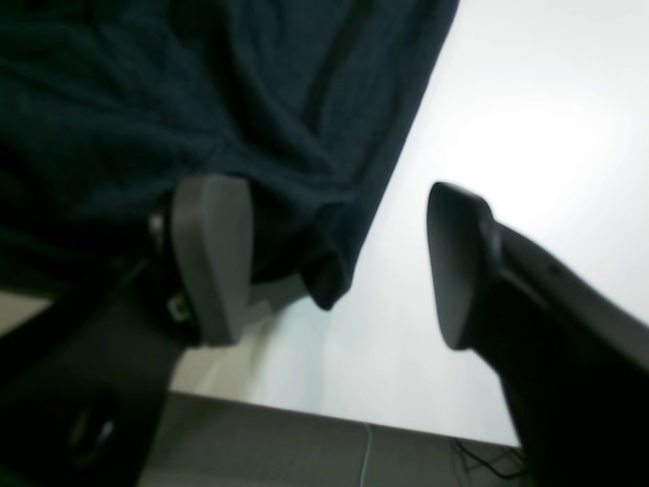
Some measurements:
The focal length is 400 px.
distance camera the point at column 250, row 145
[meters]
It's 0.146 m away.
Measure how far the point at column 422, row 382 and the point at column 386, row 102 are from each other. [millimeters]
roughly 119 mm
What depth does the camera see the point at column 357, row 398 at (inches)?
Close to 6.5 in.
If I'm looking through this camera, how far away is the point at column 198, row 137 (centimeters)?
Somewhere near 13.7 cm.
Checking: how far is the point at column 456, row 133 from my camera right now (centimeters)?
The camera is 16.5 cm from the point at column 456, row 133.
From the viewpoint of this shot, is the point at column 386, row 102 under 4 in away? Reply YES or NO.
NO
